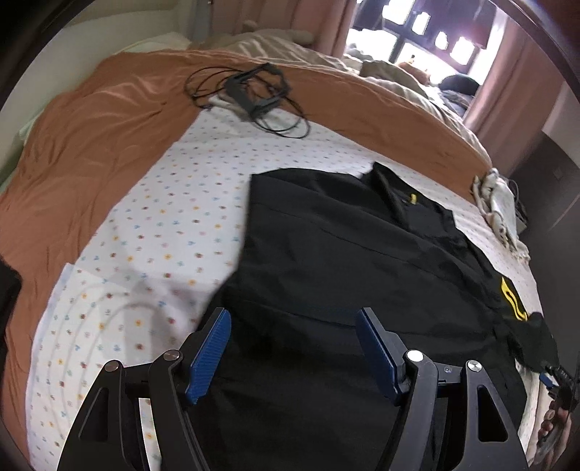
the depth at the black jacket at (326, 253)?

That's 10.1 inches.

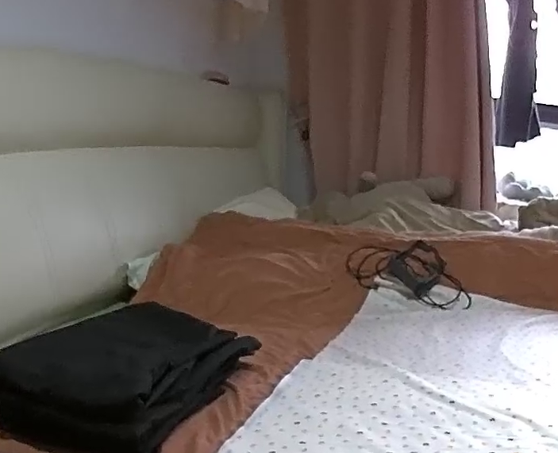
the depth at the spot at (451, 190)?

That's 74.0 inches.

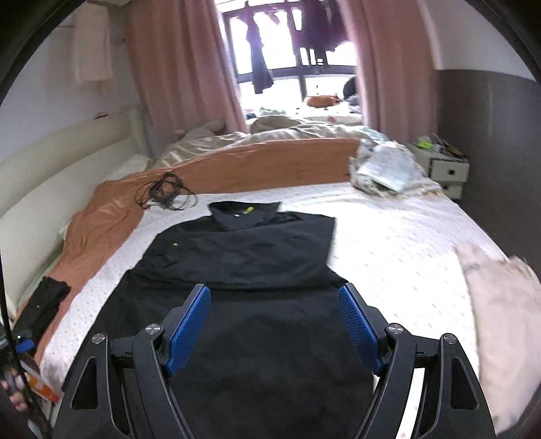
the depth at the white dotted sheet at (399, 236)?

That's 18.0 inches.

